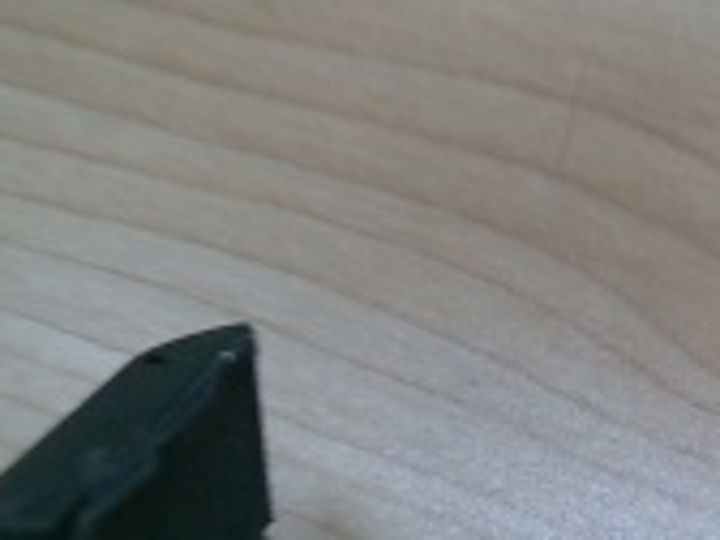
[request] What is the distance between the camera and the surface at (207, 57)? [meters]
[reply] 0.158 meters
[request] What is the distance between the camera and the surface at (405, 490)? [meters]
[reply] 0.114 meters
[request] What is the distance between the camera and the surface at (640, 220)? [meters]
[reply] 0.127 meters
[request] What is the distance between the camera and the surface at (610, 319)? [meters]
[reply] 0.120 meters
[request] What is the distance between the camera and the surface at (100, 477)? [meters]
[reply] 0.070 meters
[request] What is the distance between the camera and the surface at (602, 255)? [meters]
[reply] 0.126 meters
